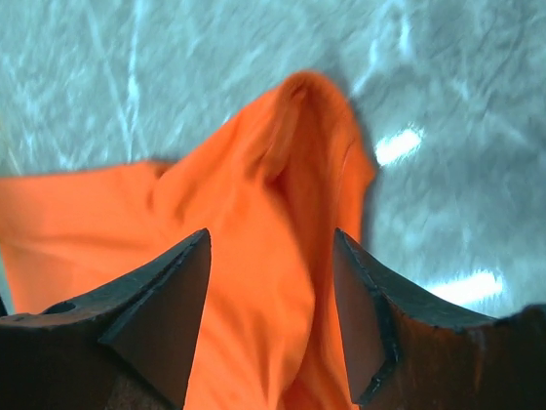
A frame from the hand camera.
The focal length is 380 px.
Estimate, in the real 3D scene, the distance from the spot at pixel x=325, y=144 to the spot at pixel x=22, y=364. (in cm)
16.6
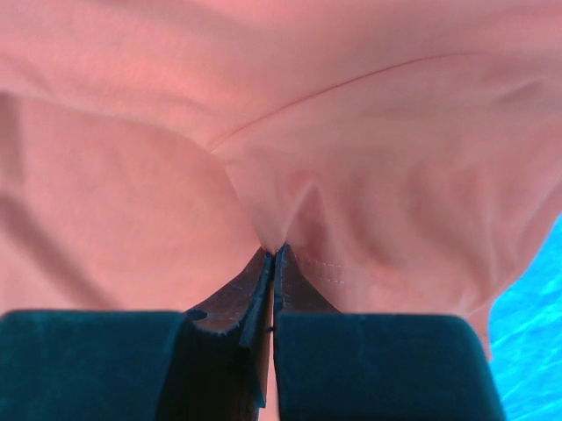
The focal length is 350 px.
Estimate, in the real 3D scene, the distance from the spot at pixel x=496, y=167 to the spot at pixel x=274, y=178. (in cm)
11.1
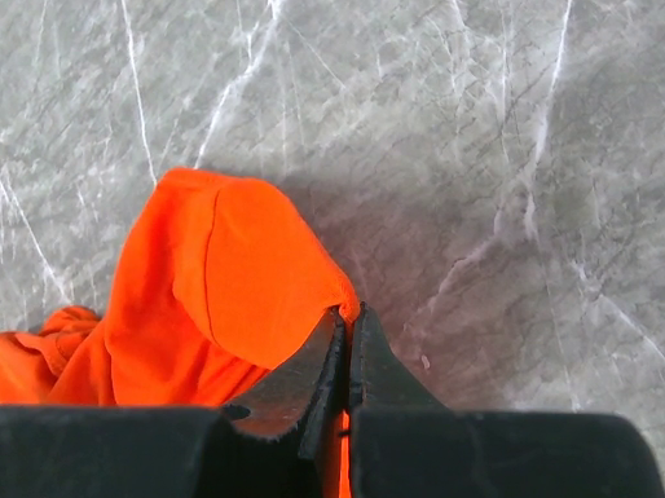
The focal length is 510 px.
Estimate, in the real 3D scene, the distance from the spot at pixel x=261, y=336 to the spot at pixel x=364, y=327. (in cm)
16.2
